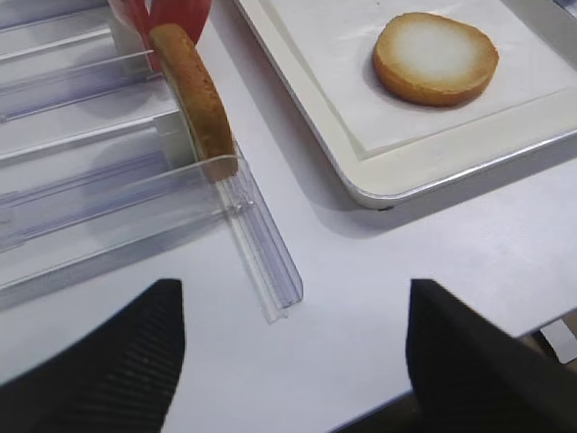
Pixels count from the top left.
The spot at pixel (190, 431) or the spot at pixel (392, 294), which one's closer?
spot at pixel (190, 431)
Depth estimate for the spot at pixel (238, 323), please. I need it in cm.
28.4
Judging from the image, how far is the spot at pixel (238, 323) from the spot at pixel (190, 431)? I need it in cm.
6.0
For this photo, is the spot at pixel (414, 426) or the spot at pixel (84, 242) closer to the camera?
spot at pixel (414, 426)
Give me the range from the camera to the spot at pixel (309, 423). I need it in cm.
25.6
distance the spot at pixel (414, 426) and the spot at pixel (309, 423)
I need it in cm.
5.5
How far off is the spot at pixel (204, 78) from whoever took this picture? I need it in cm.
25.9
